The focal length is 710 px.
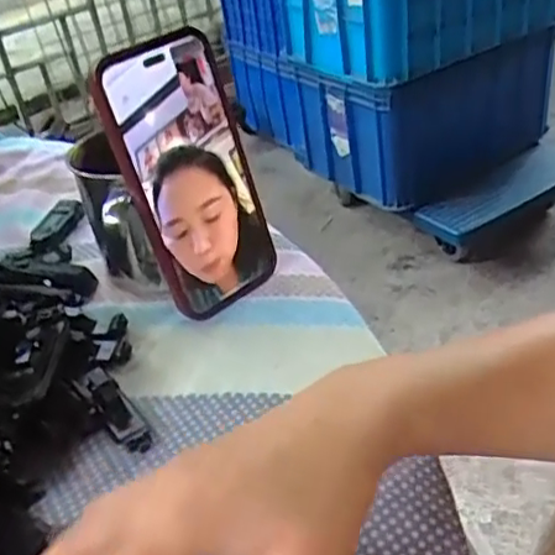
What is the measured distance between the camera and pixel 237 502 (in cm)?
23.1

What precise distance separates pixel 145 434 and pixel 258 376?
70mm

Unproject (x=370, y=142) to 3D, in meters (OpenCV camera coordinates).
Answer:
(0.237, -0.344, 1.825)

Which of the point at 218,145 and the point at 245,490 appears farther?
the point at 218,145

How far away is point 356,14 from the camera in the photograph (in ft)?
5.15

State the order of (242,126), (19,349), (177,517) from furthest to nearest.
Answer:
(242,126) > (19,349) > (177,517)

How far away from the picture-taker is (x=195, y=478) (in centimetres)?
24.2

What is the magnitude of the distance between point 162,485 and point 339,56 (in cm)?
156.9

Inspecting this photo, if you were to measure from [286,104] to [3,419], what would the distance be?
2.18m

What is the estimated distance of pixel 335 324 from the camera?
0.42m

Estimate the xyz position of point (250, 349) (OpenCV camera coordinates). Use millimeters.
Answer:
(-16, 42, 416)

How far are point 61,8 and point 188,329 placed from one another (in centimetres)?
256.3

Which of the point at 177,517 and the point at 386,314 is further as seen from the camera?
the point at 386,314

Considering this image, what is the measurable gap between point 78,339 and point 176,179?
0.11 metres

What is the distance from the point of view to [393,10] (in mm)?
1526

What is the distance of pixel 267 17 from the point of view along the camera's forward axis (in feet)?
7.34

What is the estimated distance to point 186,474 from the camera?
246mm

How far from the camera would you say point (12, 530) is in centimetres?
31.9

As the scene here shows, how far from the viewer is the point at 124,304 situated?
466 mm

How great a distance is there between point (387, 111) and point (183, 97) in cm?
134.8

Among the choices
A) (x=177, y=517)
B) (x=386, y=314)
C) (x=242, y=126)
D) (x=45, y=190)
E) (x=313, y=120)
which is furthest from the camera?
(x=242, y=126)

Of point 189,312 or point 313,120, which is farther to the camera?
point 313,120

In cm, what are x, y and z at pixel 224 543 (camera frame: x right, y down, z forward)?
(-1.7, 8.5, 22.7)
